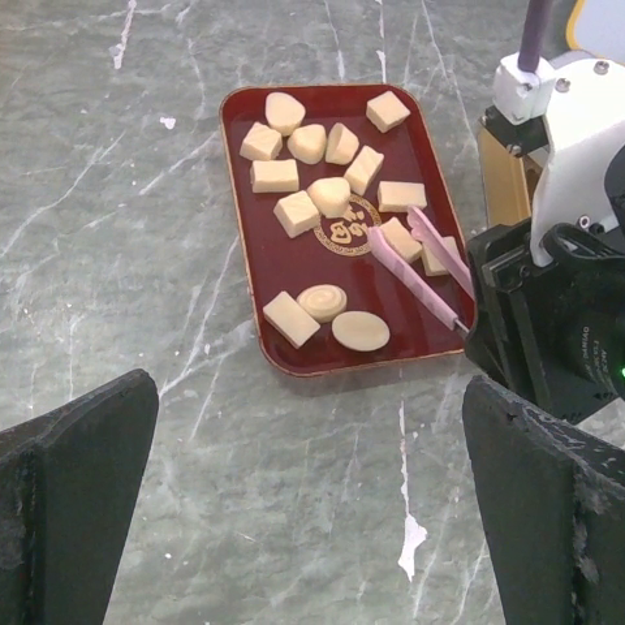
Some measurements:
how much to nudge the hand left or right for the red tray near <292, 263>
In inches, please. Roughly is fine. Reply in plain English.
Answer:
With respect to the gripper tips, the lateral displacement of the red tray near <292, 263> is 1 inch to the left.
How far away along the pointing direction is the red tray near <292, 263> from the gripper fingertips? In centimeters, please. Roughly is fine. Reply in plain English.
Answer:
The remaining forward travel before the fingers are even with the red tray near <292, 263> is 21 centimeters.
